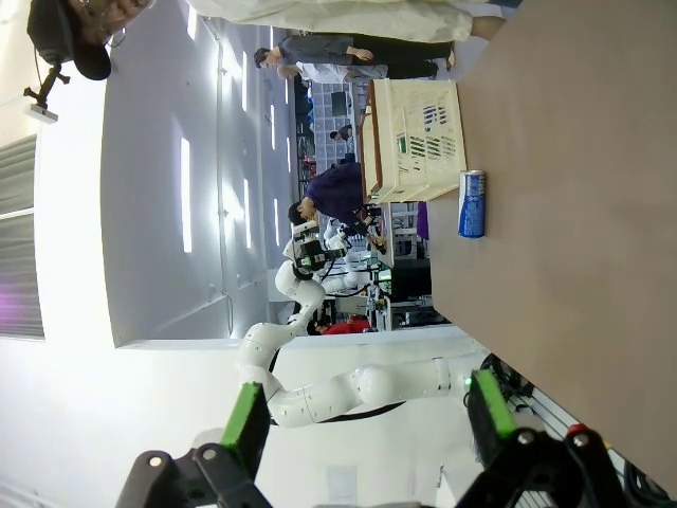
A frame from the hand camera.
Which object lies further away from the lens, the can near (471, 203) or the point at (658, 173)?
The can near (471, 203).
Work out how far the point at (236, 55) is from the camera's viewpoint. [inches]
178.3 in.
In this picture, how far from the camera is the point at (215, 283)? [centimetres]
385.1 cm.
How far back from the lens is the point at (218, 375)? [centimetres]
194.0 cm.
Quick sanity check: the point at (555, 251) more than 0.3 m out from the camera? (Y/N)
Y.
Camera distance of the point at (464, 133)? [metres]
0.797 m.
